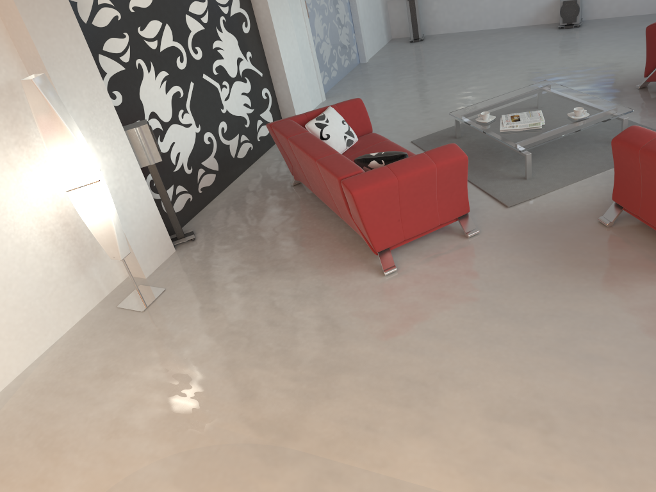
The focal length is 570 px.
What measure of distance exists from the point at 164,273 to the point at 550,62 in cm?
525

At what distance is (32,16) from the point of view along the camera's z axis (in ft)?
12.0

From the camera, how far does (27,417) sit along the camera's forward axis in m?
3.60

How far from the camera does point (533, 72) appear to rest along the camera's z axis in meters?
6.78

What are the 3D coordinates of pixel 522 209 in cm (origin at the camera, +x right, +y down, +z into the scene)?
(150, -28, 439)

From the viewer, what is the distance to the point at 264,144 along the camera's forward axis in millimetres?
6386

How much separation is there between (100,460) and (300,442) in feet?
3.79

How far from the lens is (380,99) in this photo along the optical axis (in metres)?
7.08

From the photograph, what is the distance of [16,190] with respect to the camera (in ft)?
12.6

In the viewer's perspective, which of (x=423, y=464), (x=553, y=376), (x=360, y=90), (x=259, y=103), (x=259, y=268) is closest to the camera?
(x=423, y=464)

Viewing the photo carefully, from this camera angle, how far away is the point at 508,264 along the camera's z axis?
3.87m

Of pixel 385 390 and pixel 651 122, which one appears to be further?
pixel 651 122

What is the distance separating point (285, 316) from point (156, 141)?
6.06 feet

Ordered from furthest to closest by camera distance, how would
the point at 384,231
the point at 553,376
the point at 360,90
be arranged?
the point at 360,90
the point at 384,231
the point at 553,376

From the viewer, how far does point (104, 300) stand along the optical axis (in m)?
4.56

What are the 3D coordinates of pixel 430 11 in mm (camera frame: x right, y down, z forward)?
(1597, -3671, 8882)

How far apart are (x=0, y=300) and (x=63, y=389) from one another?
2.43 ft

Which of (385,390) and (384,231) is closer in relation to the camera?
(385,390)

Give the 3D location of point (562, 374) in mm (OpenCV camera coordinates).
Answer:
(1243, 680, 3009)

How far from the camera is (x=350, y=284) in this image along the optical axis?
4046mm

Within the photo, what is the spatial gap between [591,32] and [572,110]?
3302mm

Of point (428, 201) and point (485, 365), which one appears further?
point (428, 201)

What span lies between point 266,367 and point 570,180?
286cm
